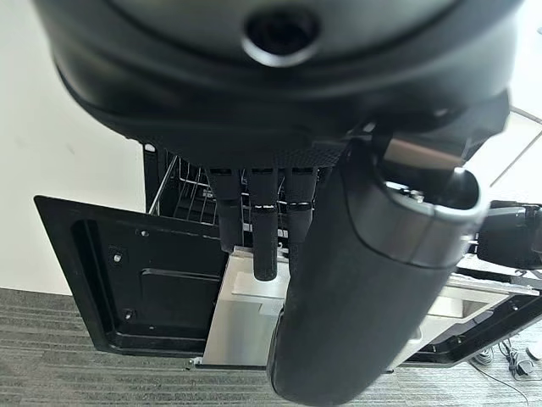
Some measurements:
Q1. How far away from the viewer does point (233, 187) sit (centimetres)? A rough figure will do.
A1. 13

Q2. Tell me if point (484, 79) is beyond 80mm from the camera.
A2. nope

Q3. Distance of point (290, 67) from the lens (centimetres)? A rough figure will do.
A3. 5

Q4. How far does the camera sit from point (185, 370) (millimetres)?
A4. 626

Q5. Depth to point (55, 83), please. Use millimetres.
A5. 354

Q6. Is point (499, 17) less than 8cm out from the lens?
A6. yep

